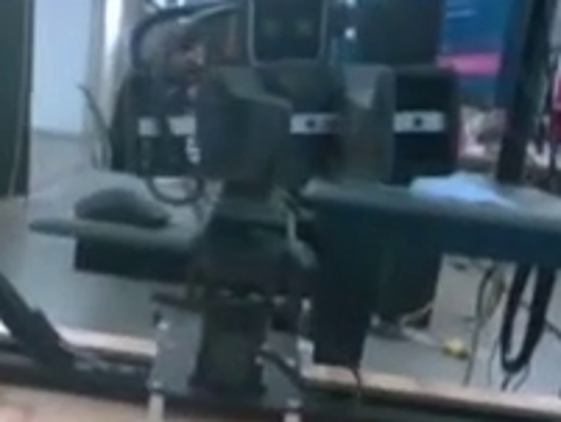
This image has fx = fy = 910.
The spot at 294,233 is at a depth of 70.2 cm.
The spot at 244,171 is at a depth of 49.1 cm.
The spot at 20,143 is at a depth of 465.0 cm.
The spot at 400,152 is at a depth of 53.2 cm.
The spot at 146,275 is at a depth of 108.3 cm.
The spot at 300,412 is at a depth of 71.4 cm.
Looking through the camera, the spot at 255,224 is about 68.9 cm away.
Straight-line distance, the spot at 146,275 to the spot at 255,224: 42.3 cm.
